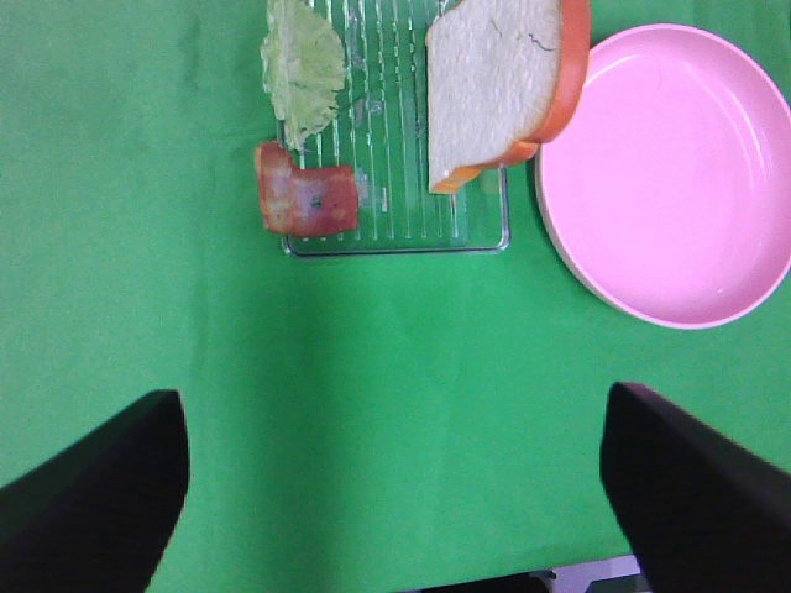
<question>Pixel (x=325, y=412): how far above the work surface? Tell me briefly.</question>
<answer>It's 0.0 centimetres up.</answer>
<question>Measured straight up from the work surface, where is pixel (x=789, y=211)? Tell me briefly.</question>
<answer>Its height is 2.6 centimetres.</answer>
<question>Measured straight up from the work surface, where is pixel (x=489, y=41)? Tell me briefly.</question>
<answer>Its height is 7.8 centimetres.</answer>
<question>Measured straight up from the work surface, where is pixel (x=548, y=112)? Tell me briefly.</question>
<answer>Its height is 12.5 centimetres.</answer>
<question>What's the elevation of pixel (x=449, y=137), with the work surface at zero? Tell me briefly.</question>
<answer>Its height is 3.5 centimetres.</answer>
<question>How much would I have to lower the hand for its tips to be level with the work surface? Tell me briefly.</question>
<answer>The drop is 26.2 centimetres.</answer>
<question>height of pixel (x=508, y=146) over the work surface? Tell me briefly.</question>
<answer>Its height is 9.4 centimetres.</answer>
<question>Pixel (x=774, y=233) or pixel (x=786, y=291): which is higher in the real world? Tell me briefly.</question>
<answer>It's pixel (x=774, y=233).</answer>
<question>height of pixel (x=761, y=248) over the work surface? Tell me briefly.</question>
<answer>It's 1.7 centimetres up.</answer>
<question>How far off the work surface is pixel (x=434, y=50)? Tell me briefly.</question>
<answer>Its height is 1.6 centimetres.</answer>
